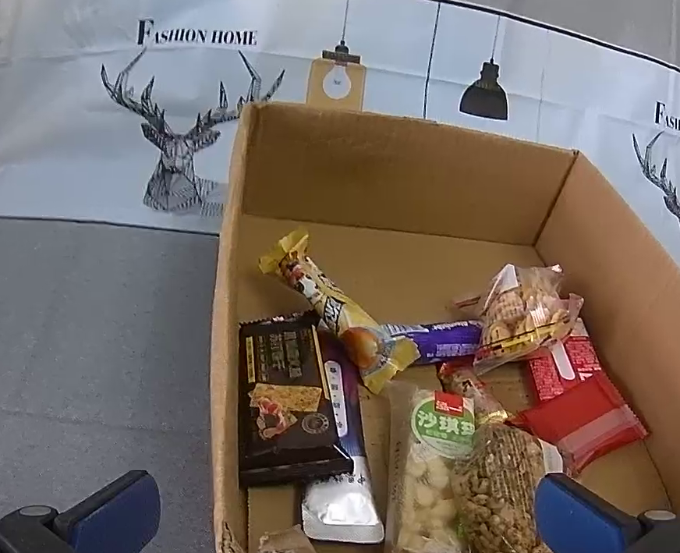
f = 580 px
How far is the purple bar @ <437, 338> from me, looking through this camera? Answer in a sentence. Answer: In camera coordinates, the purple bar @ <437, 338> has a depth of 37.0 centimetres.
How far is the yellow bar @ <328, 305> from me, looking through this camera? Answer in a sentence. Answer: In camera coordinates, the yellow bar @ <328, 305> has a depth of 35.5 centimetres.
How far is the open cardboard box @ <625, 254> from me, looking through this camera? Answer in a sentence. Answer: In camera coordinates, the open cardboard box @ <625, 254> has a depth of 39.4 centimetres.
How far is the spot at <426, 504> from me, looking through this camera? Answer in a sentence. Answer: In camera coordinates, the spot at <426, 504> has a depth of 26.3 centimetres.
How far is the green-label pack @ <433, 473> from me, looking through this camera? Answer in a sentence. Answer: In camera coordinates, the green-label pack @ <433, 473> has a depth of 27.7 centimetres.
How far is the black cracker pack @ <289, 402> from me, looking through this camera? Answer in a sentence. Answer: In camera coordinates, the black cracker pack @ <289, 402> has a depth of 30.1 centimetres.
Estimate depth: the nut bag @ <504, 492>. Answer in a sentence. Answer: Measured from the camera, the nut bag @ <504, 492> is 25.5 centimetres away.
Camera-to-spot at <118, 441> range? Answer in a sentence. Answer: The depth of the spot at <118, 441> is 32.0 centimetres.
